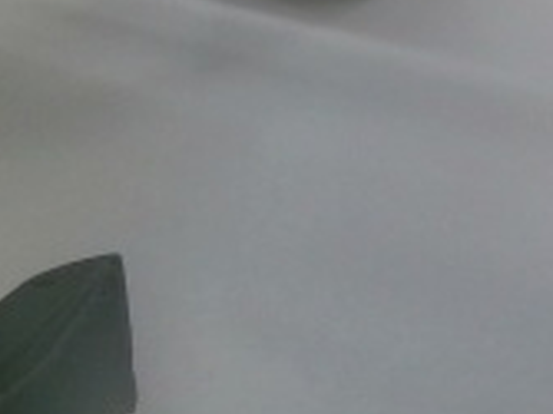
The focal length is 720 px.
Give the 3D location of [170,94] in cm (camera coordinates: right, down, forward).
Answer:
(-3.5, -3.8, 25.6)

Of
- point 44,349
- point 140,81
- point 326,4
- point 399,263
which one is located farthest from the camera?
point 326,4

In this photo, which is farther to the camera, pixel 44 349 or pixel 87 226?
pixel 87 226

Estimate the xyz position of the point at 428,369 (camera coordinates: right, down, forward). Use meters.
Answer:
(0.034, 0.036, 0.156)

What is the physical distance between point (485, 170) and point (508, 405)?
78 millimetres

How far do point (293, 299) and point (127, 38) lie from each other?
0.156 m

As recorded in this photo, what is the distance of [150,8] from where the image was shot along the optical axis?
30.9 cm

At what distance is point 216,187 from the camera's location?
0.215 meters

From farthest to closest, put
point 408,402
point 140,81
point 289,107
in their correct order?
point 140,81 → point 289,107 → point 408,402

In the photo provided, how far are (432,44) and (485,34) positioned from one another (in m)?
0.020

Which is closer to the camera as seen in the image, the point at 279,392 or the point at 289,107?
the point at 279,392

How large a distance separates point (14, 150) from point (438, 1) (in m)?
0.163

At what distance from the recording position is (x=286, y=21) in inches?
11.17

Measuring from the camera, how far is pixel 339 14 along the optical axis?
0.283 metres

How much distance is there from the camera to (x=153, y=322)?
0.180 meters

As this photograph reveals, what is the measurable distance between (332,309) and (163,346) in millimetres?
41

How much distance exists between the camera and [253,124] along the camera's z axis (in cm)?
23.6

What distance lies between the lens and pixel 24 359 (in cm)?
7.3

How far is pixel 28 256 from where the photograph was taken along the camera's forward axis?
0.676 feet

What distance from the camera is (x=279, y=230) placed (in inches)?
7.76

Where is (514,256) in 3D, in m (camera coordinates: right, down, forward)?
(0.061, 0.013, 0.176)

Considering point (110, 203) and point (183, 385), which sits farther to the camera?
point (110, 203)

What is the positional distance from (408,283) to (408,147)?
5.5 cm
